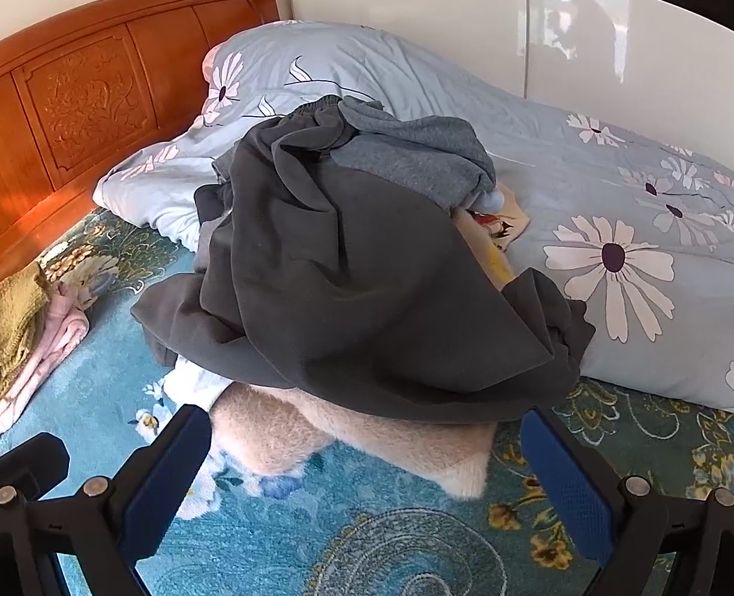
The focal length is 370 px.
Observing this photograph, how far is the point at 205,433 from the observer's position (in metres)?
0.102

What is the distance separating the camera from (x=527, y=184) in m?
0.551

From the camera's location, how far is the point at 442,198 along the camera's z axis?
0.317 metres

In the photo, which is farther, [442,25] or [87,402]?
[442,25]

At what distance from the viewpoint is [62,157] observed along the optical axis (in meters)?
0.672

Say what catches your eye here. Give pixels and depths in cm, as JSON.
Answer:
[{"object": "daisy-print duvet", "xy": [665, 225], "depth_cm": 43.3}]

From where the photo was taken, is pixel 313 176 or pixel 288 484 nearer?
pixel 288 484

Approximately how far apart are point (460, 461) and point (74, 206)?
108.5cm

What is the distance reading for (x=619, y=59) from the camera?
86.3 cm

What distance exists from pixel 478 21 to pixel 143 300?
1.422 metres

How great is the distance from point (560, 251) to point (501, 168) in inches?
9.86

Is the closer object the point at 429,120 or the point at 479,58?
the point at 429,120

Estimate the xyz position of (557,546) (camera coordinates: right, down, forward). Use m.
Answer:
(0.158, 0.205, 0.222)

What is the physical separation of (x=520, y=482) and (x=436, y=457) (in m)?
0.088

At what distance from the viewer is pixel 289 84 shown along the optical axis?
71.6cm

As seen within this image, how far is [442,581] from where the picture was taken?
0.219 metres

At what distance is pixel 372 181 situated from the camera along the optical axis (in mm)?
341

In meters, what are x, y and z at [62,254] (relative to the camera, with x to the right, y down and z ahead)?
(-0.732, -0.108, 0.656)
